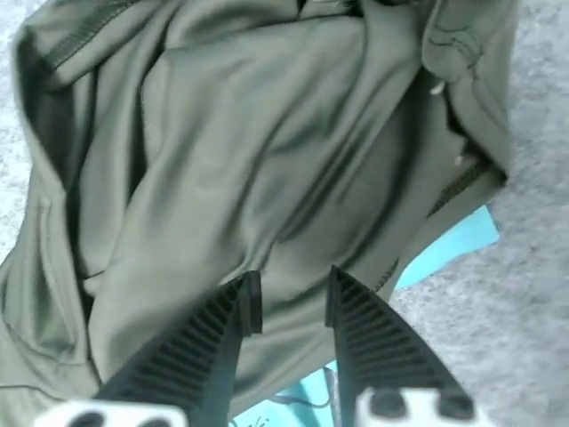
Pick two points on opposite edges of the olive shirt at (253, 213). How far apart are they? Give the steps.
Physical span ≈ 18.6 cm
Edges: (25, 213), (468, 213)
Span in pixels = 468 − 25 = 443 px
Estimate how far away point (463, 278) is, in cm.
19.1
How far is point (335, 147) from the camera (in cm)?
13.3
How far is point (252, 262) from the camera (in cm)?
14.6
